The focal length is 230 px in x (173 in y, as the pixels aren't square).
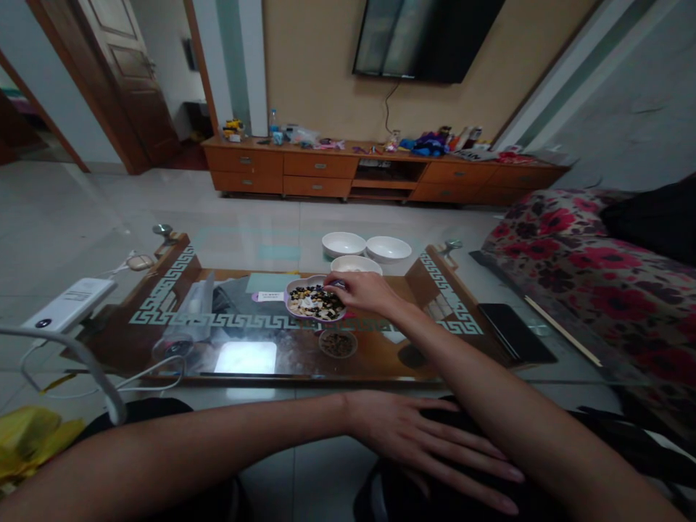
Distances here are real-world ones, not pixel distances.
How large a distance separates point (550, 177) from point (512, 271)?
4.707 feet

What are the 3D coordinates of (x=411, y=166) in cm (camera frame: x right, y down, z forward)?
(51.6, -107.3, 206.5)

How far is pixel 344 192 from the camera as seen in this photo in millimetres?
1847

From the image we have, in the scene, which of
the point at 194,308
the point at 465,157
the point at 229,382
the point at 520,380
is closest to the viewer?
the point at 520,380

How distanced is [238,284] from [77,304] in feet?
1.237

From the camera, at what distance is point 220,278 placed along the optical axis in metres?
0.883

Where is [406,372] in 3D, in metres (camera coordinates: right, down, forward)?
(0.177, 0.469, 0.756)

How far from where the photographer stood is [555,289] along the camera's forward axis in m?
1.130

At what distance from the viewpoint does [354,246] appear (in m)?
0.628

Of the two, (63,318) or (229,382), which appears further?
(229,382)

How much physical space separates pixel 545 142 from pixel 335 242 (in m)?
2.479

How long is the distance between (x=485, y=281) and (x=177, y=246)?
4.890ft

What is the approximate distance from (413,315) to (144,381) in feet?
2.708

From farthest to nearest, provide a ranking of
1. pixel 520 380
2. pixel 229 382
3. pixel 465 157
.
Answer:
pixel 465 157, pixel 229 382, pixel 520 380

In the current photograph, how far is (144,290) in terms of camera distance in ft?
1.619

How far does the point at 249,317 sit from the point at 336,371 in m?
0.480

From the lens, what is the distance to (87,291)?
355 millimetres

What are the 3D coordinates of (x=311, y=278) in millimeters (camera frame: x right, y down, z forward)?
(-84, 52, 502)

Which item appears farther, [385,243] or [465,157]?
[465,157]

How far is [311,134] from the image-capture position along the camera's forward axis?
1.595 metres

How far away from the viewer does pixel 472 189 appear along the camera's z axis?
192.4 cm

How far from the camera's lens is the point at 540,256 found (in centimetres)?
117.1

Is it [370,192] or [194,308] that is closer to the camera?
[194,308]
